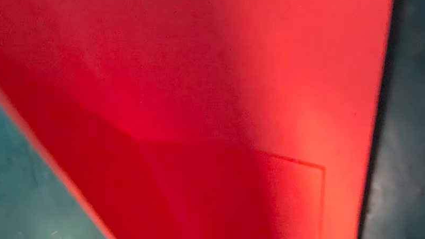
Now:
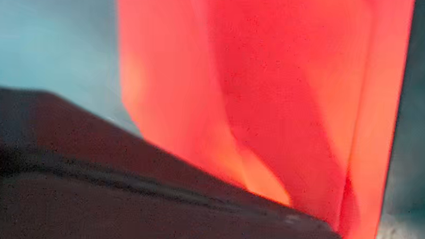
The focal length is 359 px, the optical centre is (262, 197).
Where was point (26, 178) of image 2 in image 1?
moved
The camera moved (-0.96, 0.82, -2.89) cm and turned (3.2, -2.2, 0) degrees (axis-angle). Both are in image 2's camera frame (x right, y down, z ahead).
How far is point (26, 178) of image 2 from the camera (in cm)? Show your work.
Match in image 1: it moved, so can't triangulate
Depth by eye ≈ 5.7 cm
